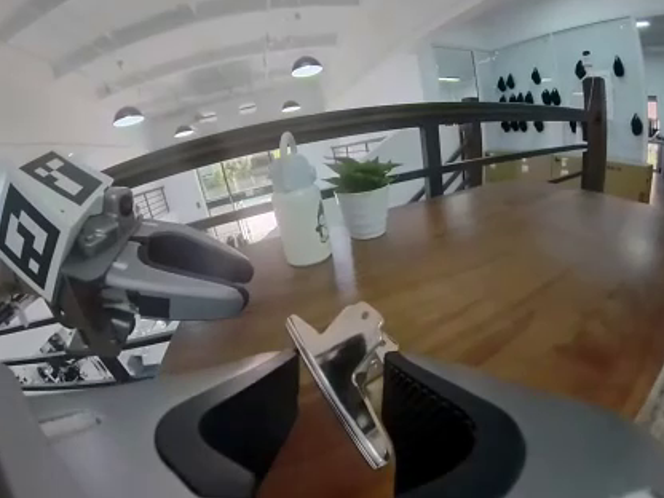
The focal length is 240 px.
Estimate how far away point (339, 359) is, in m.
0.189
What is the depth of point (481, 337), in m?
0.200
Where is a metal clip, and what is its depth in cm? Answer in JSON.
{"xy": [342, 358], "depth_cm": 18.8}
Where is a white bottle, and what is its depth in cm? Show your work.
Location: (300, 216)
Edge pixels: (285, 133), (308, 263)
Span in pixels = sqrt((308 - 285)^2 + (263 - 133)^2) = 132 px
Physical span ≈ 21.1 cm
Distance from the camera = focal length * physical span / span in pixels = 240 * 21.1 / 132 = 38.4 cm
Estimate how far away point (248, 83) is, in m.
4.767
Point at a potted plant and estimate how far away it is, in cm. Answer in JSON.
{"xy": [361, 184], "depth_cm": 42.3}
